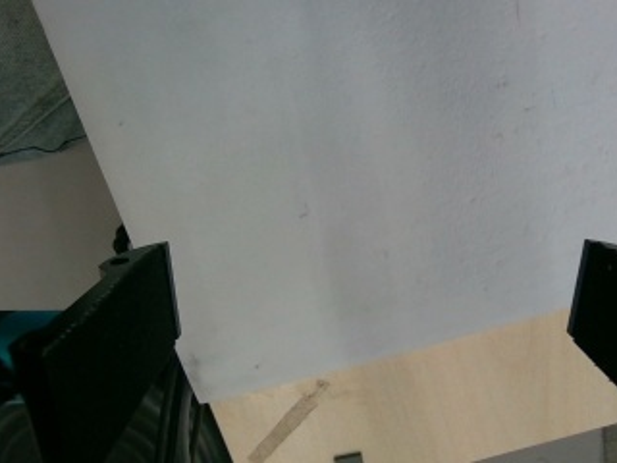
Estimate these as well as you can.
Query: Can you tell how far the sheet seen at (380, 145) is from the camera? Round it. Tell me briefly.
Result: The camera is 9 inches from the sheet seen at (380, 145).
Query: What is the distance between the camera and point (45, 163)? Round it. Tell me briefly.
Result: Roughly 33 inches.
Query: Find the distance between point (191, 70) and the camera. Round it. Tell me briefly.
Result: Roughly 9 inches.
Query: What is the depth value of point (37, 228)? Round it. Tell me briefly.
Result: Maybe 34 inches.
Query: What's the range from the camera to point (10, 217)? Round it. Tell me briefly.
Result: Roughly 34 inches from the viewpoint.
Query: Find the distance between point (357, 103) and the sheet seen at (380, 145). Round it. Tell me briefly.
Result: Estimated: 1 inch.
